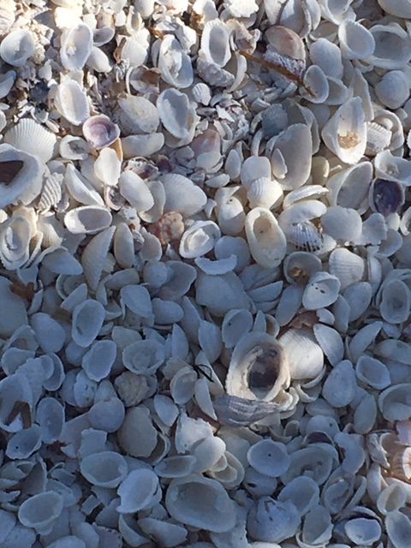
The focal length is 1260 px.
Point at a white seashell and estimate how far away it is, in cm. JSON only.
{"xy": [200, 503], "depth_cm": 57.2}
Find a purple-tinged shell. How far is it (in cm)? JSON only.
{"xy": [100, 131], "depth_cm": 60.3}
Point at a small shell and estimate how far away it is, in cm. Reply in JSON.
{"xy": [265, 237], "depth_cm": 61.2}
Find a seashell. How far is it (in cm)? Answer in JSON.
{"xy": [257, 368], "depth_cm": 58.9}
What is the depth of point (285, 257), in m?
0.612
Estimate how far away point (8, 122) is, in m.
0.597
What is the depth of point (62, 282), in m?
0.590
